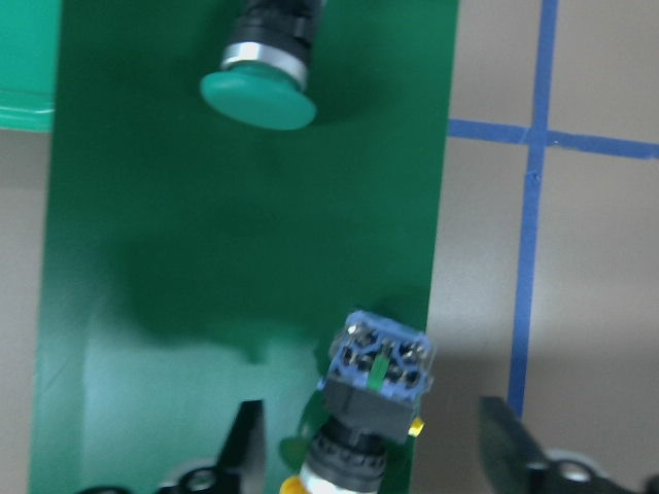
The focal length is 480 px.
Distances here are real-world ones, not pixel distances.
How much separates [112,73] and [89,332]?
9.5 centimetres

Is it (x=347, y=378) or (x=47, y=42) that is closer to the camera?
(x=347, y=378)

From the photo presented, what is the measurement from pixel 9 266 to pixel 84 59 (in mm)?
132

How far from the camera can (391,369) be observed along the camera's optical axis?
6.81 inches

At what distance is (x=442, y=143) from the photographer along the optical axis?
187mm

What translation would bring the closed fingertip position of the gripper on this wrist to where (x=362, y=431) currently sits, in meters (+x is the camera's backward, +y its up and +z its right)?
(-0.008, -0.007, -0.002)

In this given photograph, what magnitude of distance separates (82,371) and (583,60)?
0.30 metres

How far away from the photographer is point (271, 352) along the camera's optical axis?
0.18 m

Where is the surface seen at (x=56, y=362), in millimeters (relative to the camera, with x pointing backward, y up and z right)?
(-175, -42, -101)

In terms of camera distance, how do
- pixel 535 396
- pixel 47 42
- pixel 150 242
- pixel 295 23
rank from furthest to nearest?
pixel 535 396, pixel 47 42, pixel 150 242, pixel 295 23

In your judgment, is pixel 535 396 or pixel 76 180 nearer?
pixel 76 180

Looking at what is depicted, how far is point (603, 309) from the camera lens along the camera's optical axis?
11.14 inches

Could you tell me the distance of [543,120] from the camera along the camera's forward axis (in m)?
0.27

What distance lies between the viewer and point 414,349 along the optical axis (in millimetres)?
178

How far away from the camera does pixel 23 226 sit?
246mm

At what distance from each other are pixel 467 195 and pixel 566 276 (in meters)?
0.08

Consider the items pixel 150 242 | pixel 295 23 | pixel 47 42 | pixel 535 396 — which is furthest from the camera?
pixel 535 396

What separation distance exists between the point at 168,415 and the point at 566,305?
0.739 feet

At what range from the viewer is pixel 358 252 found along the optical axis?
0.18 metres

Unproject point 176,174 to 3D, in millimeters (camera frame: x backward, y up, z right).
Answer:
(-177, 28, -58)

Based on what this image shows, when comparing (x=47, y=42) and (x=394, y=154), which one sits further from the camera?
(x=47, y=42)

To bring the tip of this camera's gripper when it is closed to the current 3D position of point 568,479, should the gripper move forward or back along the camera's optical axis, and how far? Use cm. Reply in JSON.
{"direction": "back", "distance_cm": 5.7}

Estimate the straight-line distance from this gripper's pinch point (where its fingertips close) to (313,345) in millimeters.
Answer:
37

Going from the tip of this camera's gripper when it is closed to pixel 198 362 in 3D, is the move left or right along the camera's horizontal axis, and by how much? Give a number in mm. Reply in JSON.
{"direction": "left", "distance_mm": 63}

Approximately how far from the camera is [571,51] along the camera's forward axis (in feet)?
0.90

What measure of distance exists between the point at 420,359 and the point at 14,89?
235mm

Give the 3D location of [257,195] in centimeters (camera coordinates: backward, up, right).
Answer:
(-18.0, 2.0, -2.8)
